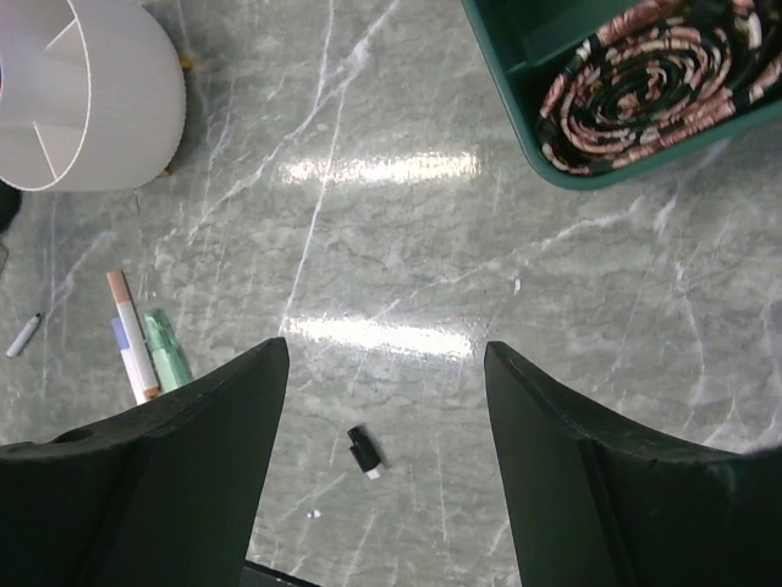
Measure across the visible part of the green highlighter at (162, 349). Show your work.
Actual size ≈ 2.5 cm
Edges: (151, 354), (178, 344)
Size in the image = √((178 − 151)² + (354 − 344)²) = 29 px
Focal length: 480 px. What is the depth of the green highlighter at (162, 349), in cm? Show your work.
Depth = focal length × actual size ÷ size in the image = 480 × 2.5 ÷ 29 = 41.4 cm
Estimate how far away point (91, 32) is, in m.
0.292
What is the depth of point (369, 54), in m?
0.318
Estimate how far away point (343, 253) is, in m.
0.353
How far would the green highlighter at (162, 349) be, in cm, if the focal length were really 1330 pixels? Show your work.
Depth = focal length × actual size ÷ size in the image = 1330 × 2.5 ÷ 29 = 114.7 cm
